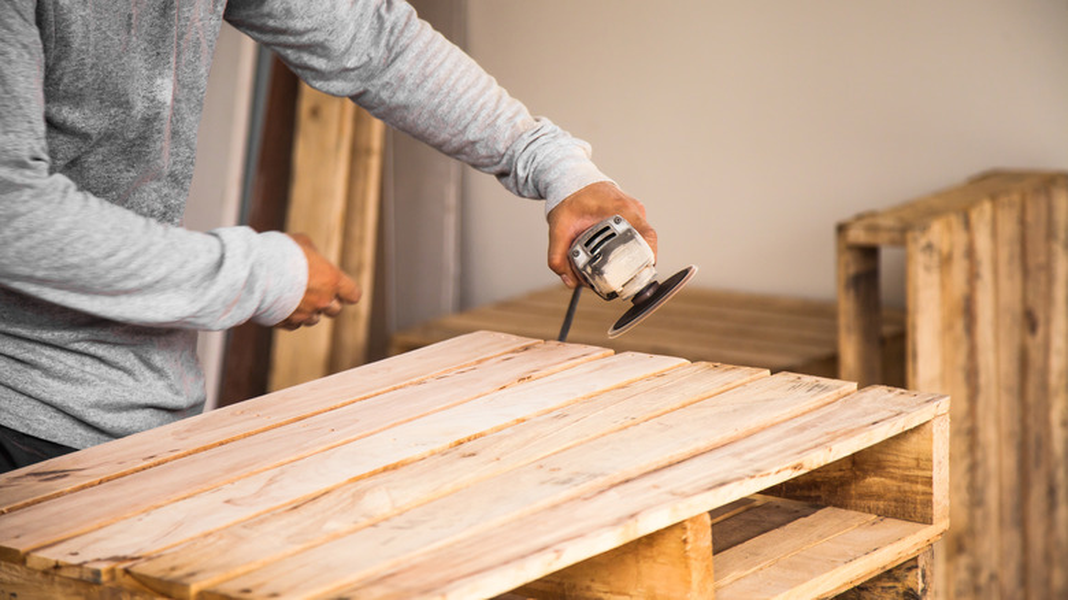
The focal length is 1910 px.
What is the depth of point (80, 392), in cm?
208.8
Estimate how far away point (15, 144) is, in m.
1.882
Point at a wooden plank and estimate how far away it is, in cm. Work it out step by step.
Location: (338, 469)
Edge pixels: (37, 567), (744, 370)
Apparent size = √((744 - 37)² + (567 - 370)²) = 734 px
Real size ≈ 72.8 cm
Depth = focal length · real size / apparent size = 1910 · 72.8 / 734 = 189.4 cm
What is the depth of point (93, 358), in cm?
210.8
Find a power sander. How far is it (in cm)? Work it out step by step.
Location: (620, 273)
Edge pixels: (577, 237), (660, 306)
Apparent size = √((660 - 577)² + (306 - 237)²) = 108 px
Real size ≈ 12.5 cm
Depth = focal length · real size / apparent size = 1910 · 12.5 / 108 = 221.1 cm
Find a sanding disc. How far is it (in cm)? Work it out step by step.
Location: (652, 302)
Edge pixels: (608, 336), (696, 267)
Apparent size = √((696 - 608)² + (336 - 267)²) = 112 px
Real size ≈ 13.0 cm
Depth = focal length · real size / apparent size = 1910 · 13.0 / 112 = 221.7 cm
